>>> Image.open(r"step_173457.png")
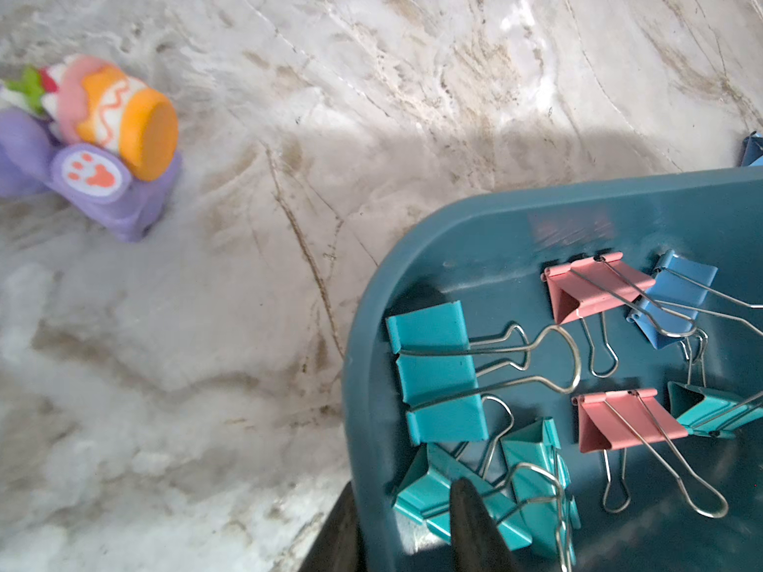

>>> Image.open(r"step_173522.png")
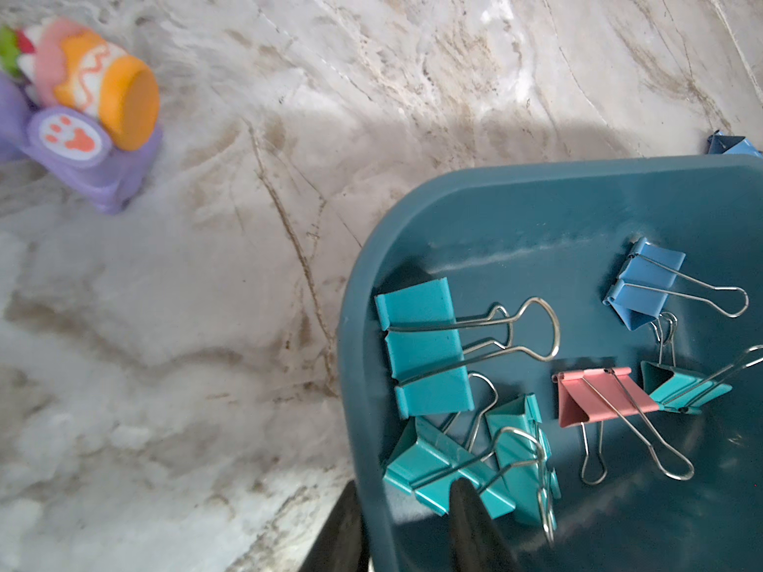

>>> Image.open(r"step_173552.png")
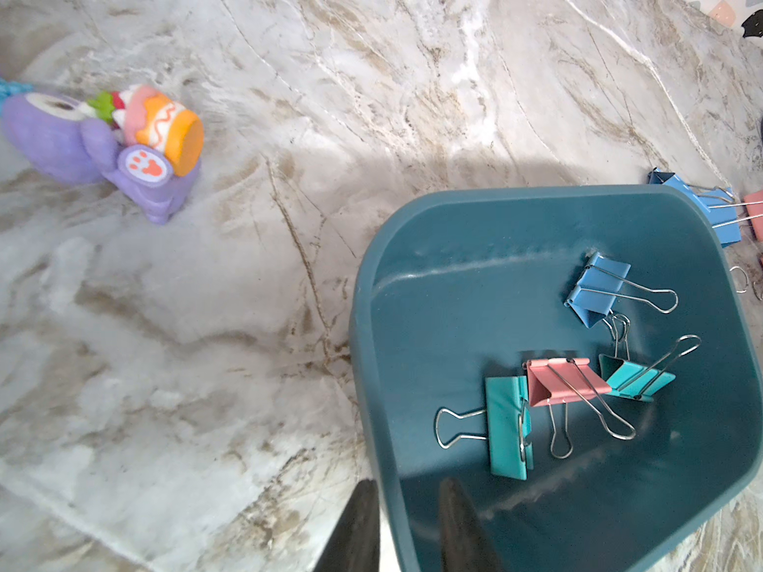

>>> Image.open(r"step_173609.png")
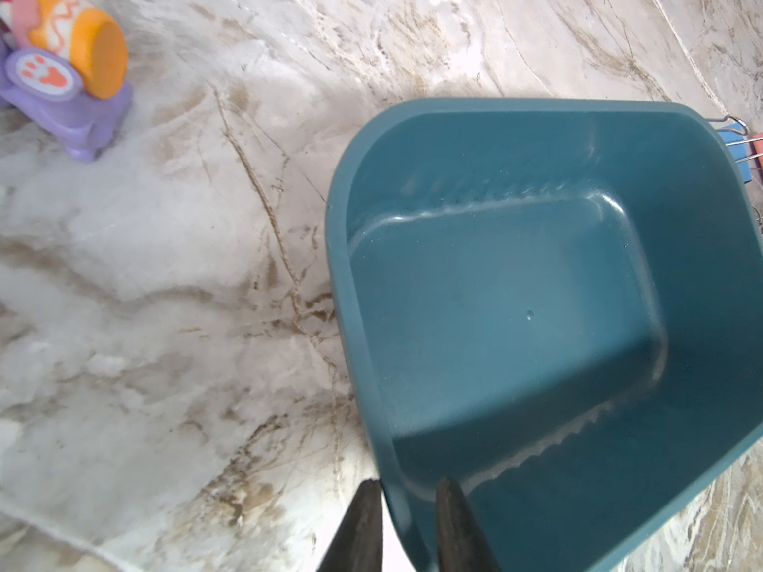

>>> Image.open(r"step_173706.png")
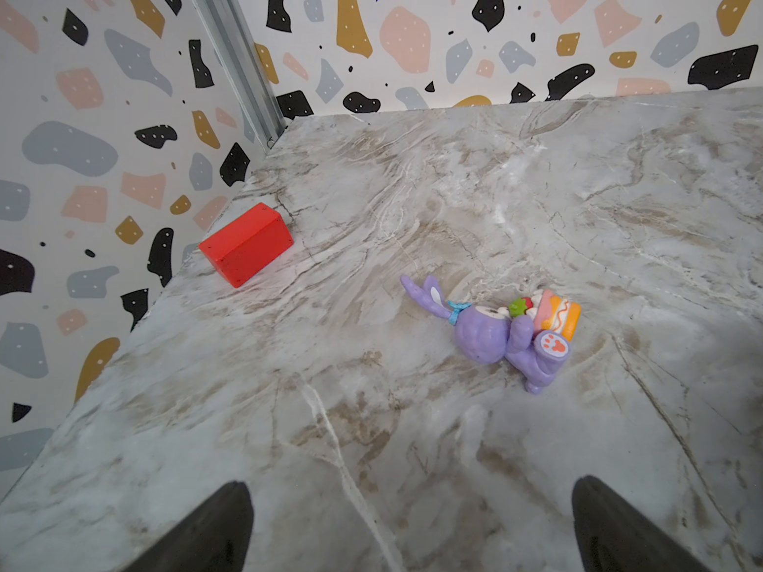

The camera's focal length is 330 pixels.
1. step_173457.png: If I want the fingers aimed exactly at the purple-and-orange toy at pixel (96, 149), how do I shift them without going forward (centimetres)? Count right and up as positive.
-8.4, 8.3
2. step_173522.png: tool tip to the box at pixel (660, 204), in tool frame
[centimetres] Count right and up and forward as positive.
12.2, 5.6, 10.4
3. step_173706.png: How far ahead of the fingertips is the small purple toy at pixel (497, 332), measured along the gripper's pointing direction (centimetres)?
7.5
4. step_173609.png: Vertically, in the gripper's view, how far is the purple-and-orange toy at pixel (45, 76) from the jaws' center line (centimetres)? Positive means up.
10.0
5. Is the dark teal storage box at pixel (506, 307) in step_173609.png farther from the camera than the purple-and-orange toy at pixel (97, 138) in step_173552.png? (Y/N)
Y
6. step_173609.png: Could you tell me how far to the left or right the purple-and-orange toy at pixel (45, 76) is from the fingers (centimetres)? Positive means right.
-10.8
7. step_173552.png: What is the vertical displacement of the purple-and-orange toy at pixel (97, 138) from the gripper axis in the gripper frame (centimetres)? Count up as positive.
8.4
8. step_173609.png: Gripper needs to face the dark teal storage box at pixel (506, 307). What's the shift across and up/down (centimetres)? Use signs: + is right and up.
5.4, 0.0
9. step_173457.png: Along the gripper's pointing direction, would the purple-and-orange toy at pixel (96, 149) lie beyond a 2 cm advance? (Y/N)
Y
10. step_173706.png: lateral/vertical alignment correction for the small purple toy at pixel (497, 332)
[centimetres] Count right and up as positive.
4.1, 0.4
